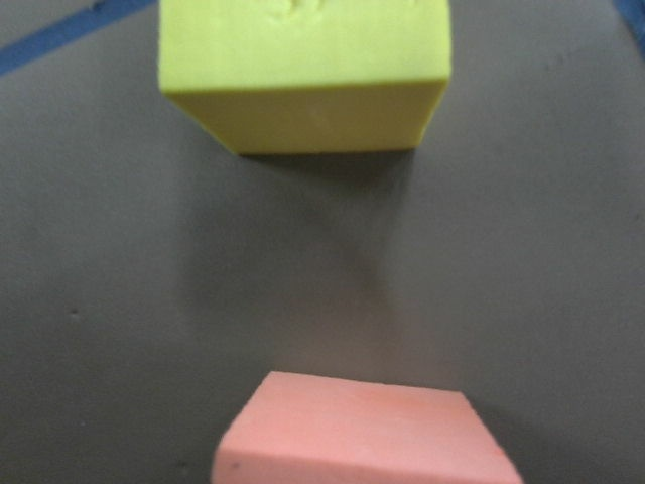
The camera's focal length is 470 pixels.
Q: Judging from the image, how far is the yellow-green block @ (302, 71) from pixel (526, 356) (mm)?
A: 111
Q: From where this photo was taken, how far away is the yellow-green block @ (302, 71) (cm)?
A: 9.8
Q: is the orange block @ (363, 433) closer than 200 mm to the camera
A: Yes
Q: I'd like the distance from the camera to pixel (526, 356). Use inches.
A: 5.8
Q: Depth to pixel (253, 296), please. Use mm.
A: 158
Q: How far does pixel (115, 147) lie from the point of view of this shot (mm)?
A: 165
